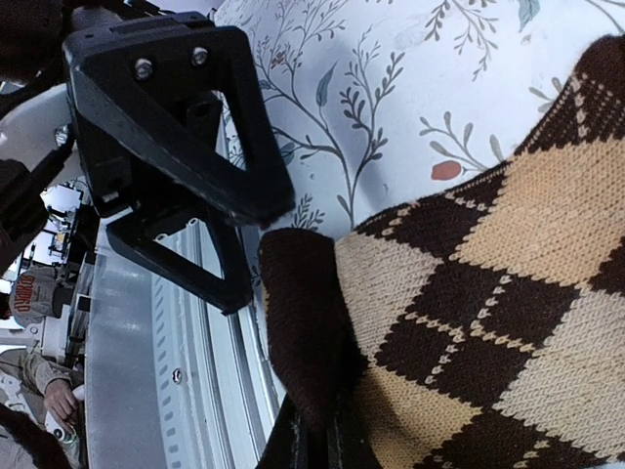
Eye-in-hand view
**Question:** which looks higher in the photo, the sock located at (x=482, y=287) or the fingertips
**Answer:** The sock located at (x=482, y=287).

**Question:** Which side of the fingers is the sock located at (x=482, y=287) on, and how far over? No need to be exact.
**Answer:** 4 cm right.

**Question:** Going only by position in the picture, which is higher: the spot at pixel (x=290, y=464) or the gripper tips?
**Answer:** The gripper tips.

